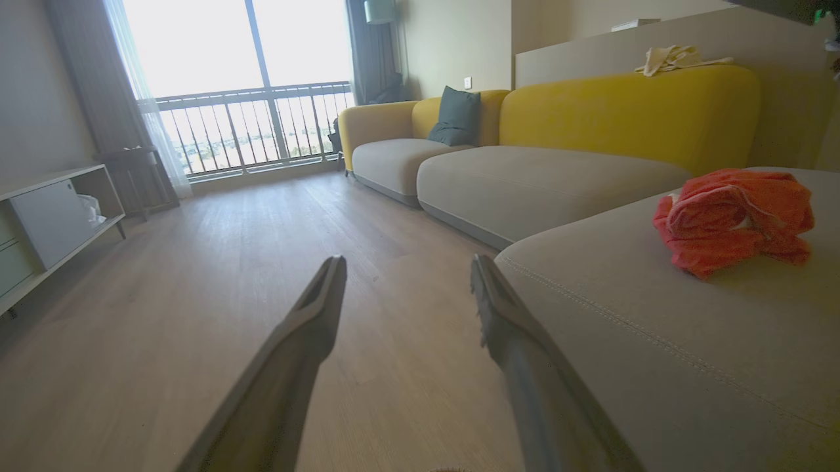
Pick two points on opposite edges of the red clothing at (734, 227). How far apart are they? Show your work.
True span ≈ 12.8 cm
Edge pixels: (726, 169), (740, 261)
Span in pixels = √((740 - 726)² + (261 - 169)²) = 93 px
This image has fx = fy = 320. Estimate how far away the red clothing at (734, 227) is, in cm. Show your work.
Distance = focal length × true span / span in pixels = 320 × 12.8 / 93 = 44.0 cm
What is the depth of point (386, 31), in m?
3.22
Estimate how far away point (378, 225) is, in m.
1.79
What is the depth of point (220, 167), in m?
3.08
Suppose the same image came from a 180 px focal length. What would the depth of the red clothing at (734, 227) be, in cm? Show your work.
Distance = focal length × true span / span in pixels = 180 × 12.8 / 93 = 24.8 cm
